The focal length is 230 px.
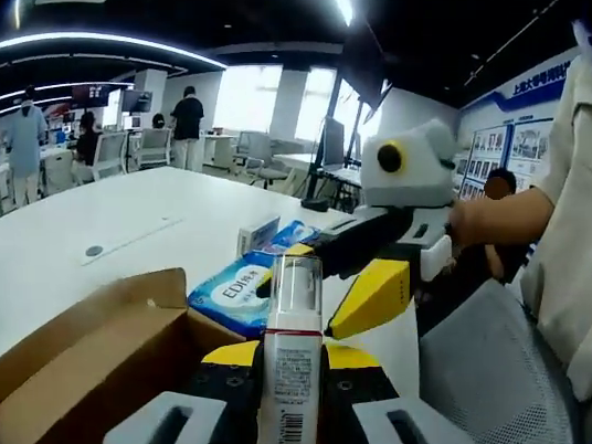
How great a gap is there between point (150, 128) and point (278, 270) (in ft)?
10.554

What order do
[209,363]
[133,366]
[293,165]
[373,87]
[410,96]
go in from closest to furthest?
[209,363] → [133,366] → [373,87] → [293,165] → [410,96]

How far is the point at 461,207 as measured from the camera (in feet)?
0.627

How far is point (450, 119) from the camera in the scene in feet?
10.683

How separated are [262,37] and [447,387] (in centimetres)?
462.6

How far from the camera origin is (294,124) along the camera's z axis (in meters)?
4.286

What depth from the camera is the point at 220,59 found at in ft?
13.332

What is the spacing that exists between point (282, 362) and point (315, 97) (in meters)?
4.682

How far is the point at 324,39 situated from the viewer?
9.589ft

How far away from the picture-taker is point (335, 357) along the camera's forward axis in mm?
88

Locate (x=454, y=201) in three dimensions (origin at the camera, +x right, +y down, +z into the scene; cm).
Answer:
(14.1, -2.0, 17.3)

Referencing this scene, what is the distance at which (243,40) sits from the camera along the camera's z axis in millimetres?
3285

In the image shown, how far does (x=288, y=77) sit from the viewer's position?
407.1cm

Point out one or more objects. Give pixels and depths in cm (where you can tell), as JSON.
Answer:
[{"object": "small carton", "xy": [256, 235], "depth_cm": 42.9}, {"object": "grey chair", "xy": [492, 379]}, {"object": "white table", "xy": [94, 213], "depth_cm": 46.0}, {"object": "open brown cardboard shoe box", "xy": [72, 379]}, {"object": "white bottle", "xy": [291, 390], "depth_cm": 8.5}]

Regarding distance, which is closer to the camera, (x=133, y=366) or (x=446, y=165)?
(x=133, y=366)

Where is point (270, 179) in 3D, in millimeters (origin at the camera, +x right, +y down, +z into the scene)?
(-320, -529, 2855)

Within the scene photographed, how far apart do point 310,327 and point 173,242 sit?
423 mm

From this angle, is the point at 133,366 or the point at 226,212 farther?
the point at 226,212
